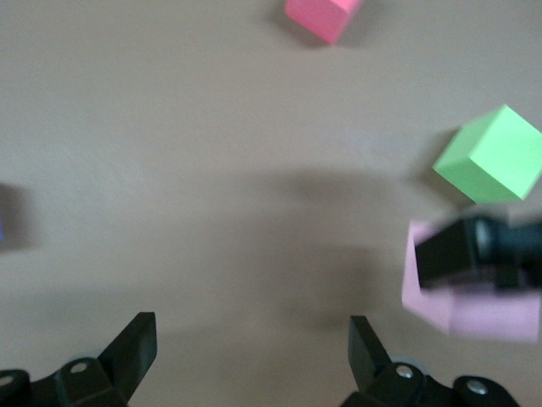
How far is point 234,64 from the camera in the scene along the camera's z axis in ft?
1.102

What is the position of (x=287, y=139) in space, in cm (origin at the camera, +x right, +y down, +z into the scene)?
(1.4, -6.9, 33.5)

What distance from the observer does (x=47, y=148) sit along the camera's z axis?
1.061 feet

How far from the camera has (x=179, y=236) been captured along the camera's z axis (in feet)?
1.067

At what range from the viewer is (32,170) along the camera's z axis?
1.055 feet

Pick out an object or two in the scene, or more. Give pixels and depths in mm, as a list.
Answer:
- green block (490,155): 288 mm
- red-pink block (322,15): 314 mm

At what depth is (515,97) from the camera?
1.147 ft

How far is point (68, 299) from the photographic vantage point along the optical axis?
318mm

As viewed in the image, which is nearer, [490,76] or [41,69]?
[41,69]

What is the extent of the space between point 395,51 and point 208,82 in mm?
199

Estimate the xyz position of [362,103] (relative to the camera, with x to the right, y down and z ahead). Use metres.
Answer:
(0.093, -0.108, 0.341)

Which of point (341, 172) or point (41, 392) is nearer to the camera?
point (41, 392)

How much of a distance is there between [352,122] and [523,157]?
0.156 meters

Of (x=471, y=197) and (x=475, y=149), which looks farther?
(x=471, y=197)

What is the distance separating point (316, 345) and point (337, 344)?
0.021 m

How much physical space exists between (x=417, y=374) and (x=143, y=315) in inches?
4.33

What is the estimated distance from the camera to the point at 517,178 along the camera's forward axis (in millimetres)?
289

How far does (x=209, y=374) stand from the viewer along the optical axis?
0.320 m
